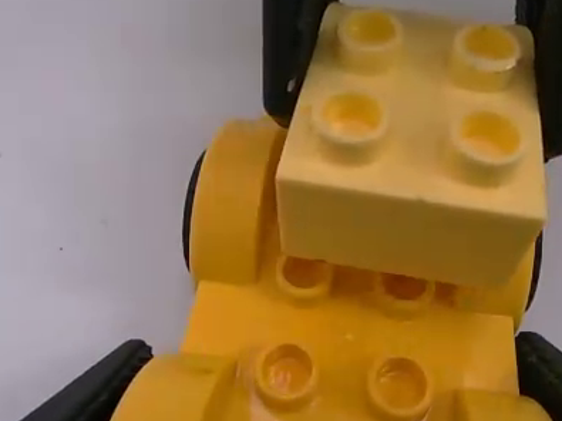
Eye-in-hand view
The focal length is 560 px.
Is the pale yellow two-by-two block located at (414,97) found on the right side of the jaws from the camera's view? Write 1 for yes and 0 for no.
1
